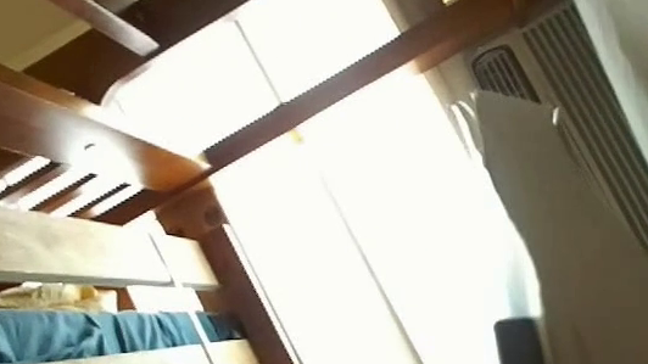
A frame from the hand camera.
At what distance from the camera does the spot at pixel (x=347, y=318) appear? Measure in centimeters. It's about 134.8 centimeters away.
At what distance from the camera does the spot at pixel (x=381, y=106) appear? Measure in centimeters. It's about 130.6 centimeters away.
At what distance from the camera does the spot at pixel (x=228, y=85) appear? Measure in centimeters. It's about 135.7 centimeters away.
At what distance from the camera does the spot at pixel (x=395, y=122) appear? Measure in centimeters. It's about 130.3 centimeters away.
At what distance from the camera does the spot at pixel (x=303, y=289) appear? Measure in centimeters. It's about 136.2 centimeters away.
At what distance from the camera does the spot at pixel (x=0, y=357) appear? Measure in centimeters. It's about 76.6 centimeters away.
